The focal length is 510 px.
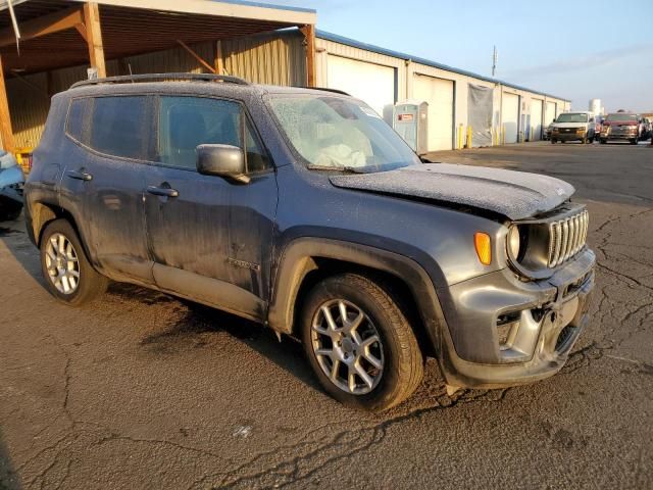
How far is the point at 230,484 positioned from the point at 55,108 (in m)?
3.93

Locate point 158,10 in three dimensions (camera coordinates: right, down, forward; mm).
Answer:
(-3647, -5088, 11125)

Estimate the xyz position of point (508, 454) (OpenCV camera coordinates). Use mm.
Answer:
(898, 1034, 2525)

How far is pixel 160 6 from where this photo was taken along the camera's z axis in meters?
11.0

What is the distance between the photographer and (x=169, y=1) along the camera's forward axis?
436 inches

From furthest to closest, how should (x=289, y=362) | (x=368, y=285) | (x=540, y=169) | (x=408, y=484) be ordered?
(x=540, y=169) > (x=289, y=362) > (x=368, y=285) > (x=408, y=484)

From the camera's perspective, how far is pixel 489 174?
134 inches

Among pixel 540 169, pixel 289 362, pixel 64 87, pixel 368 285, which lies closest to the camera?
pixel 368 285

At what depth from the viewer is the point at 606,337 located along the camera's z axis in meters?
3.84

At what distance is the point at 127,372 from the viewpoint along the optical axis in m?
3.43

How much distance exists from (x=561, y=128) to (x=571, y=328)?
33695 mm

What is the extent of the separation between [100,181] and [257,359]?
1.94 m

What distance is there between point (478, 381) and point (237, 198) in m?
1.77

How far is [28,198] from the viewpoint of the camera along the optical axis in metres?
4.89

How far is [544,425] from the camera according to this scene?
2764 mm

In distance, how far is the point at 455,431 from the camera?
2.74 m

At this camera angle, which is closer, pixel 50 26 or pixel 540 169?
pixel 50 26

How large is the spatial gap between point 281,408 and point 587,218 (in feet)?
7.46

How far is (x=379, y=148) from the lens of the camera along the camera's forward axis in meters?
3.82

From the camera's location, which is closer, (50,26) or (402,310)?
(402,310)

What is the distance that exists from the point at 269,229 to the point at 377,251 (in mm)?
751

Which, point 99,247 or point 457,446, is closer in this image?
point 457,446

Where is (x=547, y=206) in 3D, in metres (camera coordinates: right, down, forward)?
(1.22, -0.21, 2.83)
